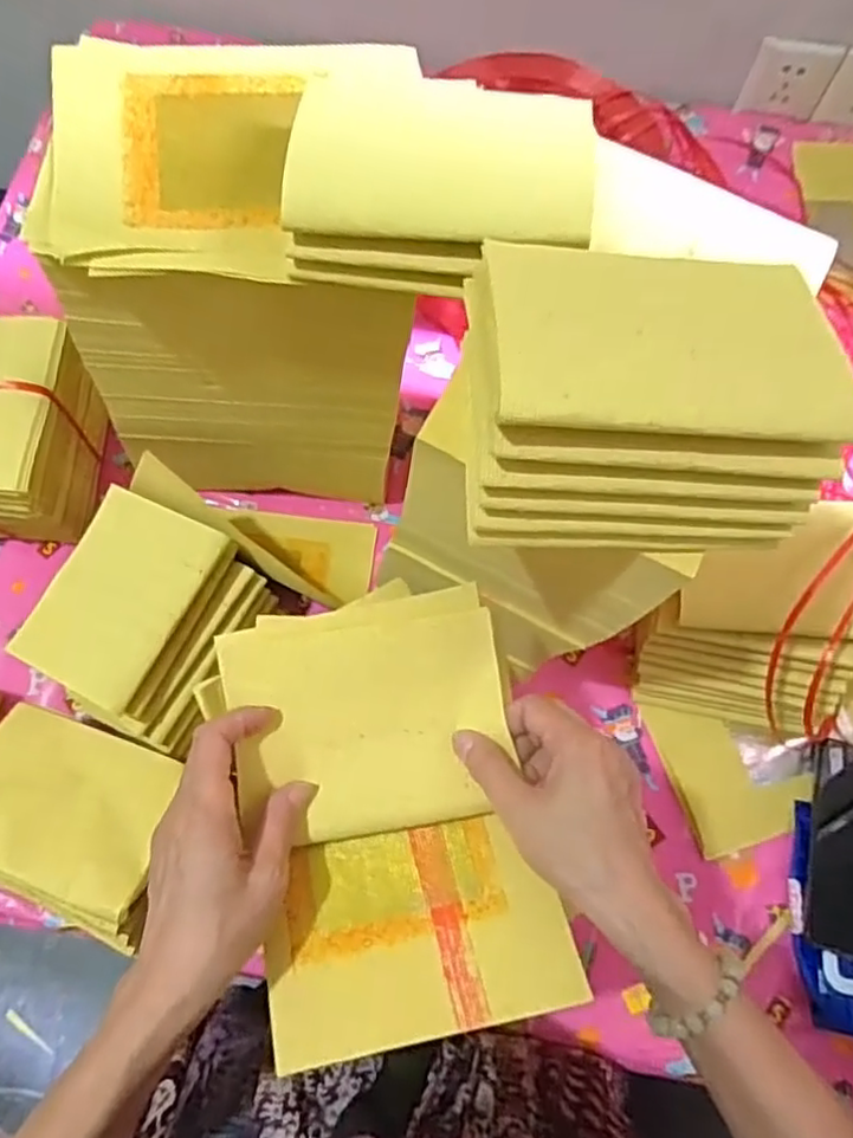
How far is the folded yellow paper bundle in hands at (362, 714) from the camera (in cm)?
43.6
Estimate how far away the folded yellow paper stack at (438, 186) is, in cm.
43.2
